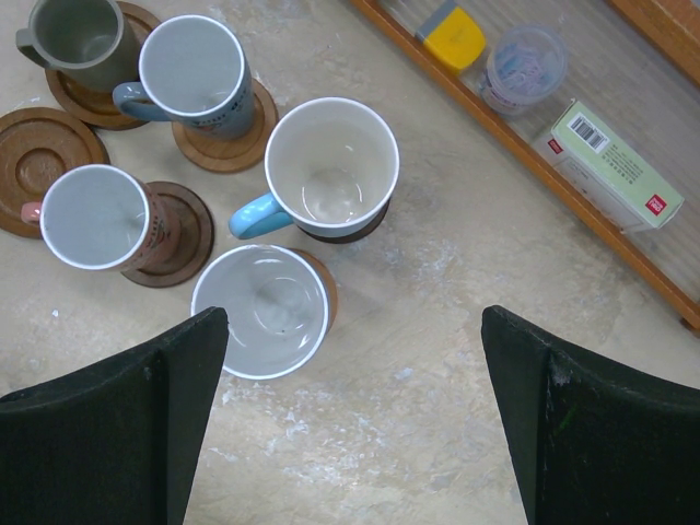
How far does the small box at (586, 152) lie from the point of view of this shot? Use a full sentence.

Relative to the camera, the small box at (586, 152) sits at a depth of 0.327 metres.

What's the length of the vector from the small box at (586, 152) to the grey-green cup at (83, 38)? Use a full sentence.

The straight-line distance between the small box at (586, 152) and the grey-green cup at (83, 38) is 0.413 metres.

How far from the camera would you say the slatted wooden rack at (453, 86) is? Use a full sentence.

The range from the camera to the slatted wooden rack at (453, 86) is 0.355 metres.

What is the maximum extent of the small box at (586, 152)? Use a full sentence.

The real-world length of the small box at (586, 152) comes to approximately 0.112 metres.

